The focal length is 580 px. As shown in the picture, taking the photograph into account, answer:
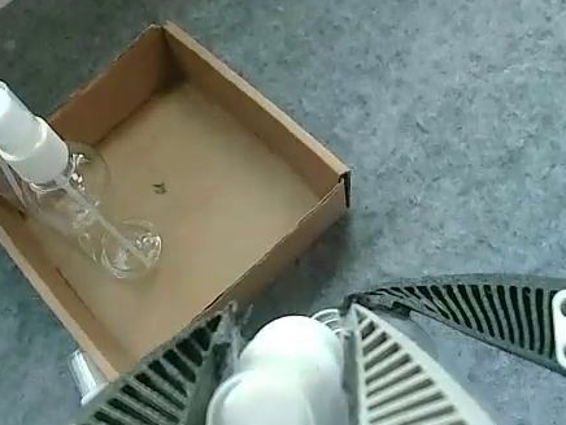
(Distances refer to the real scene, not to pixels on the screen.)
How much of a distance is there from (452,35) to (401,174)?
0.093 metres

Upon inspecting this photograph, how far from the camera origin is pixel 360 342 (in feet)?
0.384

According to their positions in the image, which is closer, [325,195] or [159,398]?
[159,398]

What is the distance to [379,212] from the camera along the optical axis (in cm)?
31.7

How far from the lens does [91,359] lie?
30.2 cm

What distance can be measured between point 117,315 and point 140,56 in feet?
0.486

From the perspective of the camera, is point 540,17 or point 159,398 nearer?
point 159,398

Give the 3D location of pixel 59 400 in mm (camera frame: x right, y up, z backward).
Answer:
(-120, -100, -305)

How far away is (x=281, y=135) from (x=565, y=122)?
0.491ft

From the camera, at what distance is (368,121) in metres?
0.339

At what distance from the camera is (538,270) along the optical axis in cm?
29.2

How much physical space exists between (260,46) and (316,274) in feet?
0.506

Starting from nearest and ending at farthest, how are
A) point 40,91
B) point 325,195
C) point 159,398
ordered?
point 159,398 < point 325,195 < point 40,91

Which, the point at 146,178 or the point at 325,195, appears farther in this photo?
the point at 146,178

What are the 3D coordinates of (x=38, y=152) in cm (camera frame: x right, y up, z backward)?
(-11.6, 2.8, -27.4)

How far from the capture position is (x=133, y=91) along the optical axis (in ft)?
1.150

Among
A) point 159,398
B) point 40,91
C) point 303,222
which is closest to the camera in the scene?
point 159,398

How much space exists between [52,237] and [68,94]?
100mm

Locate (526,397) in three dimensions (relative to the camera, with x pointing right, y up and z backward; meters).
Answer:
(0.111, -0.084, -0.271)

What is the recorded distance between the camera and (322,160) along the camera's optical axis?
298mm

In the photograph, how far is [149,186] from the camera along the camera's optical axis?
0.344m

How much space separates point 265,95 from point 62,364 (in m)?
0.194

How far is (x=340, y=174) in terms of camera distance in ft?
0.962
